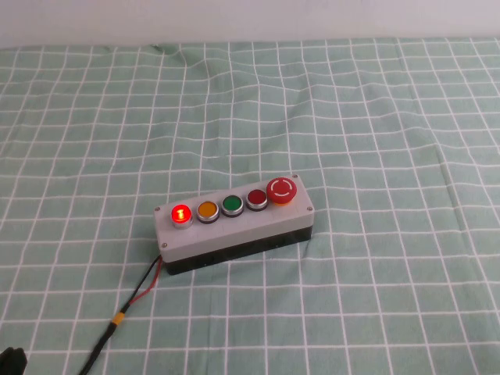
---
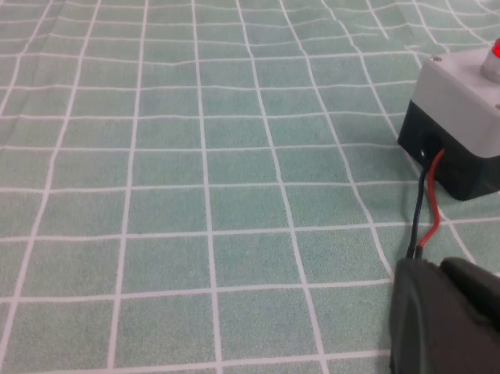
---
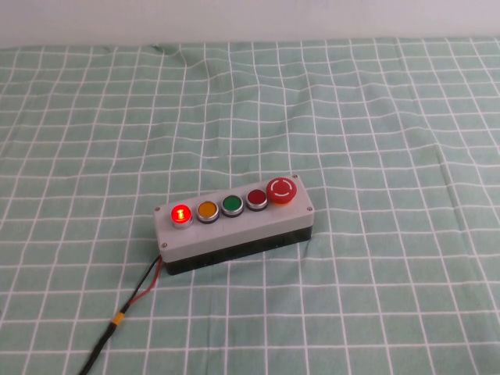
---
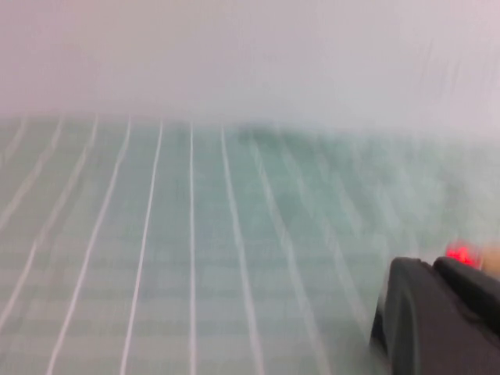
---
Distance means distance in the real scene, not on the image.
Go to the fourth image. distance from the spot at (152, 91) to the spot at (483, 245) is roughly 499 millimetres
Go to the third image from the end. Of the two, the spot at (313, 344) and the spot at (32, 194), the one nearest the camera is the spot at (313, 344).
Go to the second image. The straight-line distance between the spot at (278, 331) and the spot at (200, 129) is 175 millimetres.
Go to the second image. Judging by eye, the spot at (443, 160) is 319 millimetres from the camera.
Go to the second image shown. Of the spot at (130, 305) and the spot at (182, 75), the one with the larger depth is the spot at (182, 75).
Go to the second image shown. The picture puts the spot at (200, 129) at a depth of 362 millimetres.
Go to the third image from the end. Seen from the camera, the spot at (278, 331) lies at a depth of 240 millimetres.
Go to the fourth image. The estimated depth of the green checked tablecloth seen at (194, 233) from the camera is 525 millimetres.
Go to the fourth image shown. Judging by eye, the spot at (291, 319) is 412 millimetres from the camera.
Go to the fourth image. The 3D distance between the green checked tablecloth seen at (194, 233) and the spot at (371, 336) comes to 223 millimetres.
